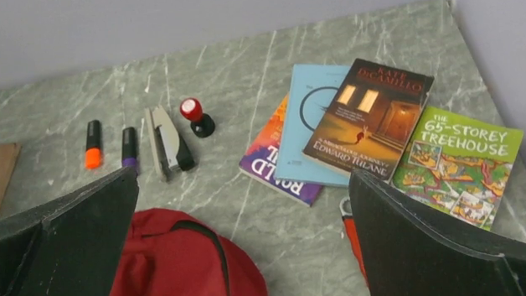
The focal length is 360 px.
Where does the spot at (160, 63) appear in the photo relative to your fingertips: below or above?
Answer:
Above.
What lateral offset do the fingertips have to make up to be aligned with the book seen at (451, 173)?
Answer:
Right by 27.2 cm.
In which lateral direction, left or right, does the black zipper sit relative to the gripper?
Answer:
Left.
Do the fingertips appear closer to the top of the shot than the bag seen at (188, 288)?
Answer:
Yes.
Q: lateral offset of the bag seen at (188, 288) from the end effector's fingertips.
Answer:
Left by 7.8 cm.
